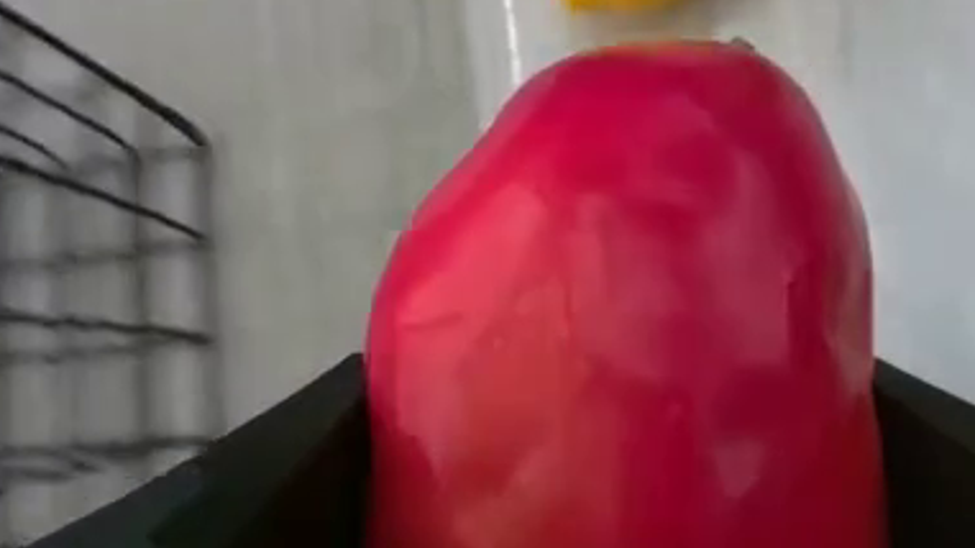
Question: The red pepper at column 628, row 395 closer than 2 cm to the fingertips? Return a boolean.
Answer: False

